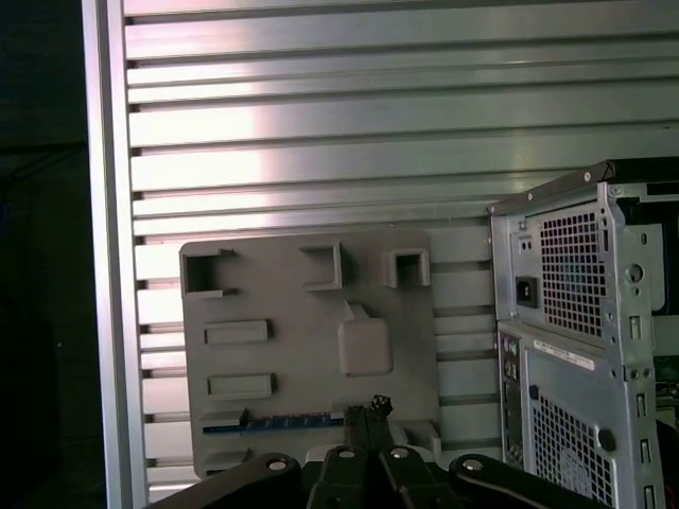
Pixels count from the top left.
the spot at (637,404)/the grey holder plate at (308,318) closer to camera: the spot at (637,404)
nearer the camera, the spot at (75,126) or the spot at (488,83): the spot at (488,83)
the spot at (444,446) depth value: 372 mm
